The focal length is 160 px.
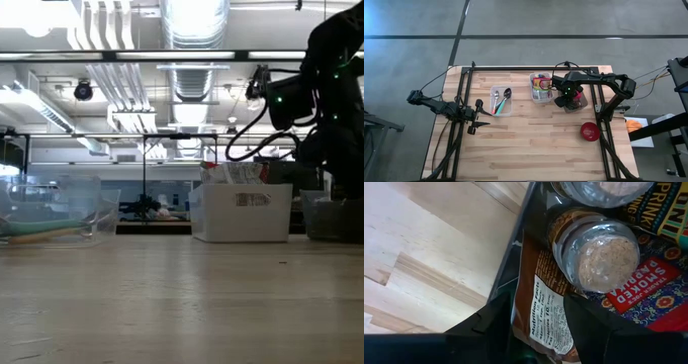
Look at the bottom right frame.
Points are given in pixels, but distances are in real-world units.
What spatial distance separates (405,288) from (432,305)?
0.03 m

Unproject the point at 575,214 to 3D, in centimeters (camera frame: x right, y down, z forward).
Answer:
(2.9, -3.3, 9.5)

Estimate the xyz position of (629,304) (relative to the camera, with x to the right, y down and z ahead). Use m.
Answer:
(0.056, 0.017, 0.087)

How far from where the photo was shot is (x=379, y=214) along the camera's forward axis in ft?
0.40

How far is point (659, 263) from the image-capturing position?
0.09m

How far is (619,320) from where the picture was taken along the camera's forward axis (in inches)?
2.58

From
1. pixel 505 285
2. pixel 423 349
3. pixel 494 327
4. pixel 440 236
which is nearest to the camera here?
pixel 423 349

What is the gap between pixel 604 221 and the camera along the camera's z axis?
76 mm

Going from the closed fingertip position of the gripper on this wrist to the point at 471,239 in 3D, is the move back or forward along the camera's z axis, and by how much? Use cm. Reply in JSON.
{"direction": "forward", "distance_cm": 2.5}

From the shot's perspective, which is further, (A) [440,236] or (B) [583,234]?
(A) [440,236]

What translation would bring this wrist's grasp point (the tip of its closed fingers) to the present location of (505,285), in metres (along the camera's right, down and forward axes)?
(-0.029, -0.006, 0.044)

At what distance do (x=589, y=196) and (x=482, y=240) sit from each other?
91 millimetres

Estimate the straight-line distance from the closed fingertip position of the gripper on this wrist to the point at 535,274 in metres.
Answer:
0.02

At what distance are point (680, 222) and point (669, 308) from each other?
3.8 cm

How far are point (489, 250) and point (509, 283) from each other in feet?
0.12

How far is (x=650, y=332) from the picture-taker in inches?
2.23

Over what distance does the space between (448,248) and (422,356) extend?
115 millimetres

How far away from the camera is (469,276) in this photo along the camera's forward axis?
151 millimetres

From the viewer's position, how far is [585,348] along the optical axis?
7.8cm

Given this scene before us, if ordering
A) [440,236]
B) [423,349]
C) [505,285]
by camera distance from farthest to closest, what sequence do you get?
[505,285] > [440,236] > [423,349]

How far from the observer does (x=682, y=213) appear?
0.232 ft

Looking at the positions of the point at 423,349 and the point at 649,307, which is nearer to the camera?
the point at 423,349

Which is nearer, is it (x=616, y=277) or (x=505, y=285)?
(x=616, y=277)

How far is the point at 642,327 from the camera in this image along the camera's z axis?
0.200 ft

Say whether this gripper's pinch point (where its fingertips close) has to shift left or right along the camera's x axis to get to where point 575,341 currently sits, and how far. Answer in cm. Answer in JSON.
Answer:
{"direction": "right", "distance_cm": 1.7}

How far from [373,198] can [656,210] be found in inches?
7.02

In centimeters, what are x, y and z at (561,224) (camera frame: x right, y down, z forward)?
(2.2, -2.8, 9.8)
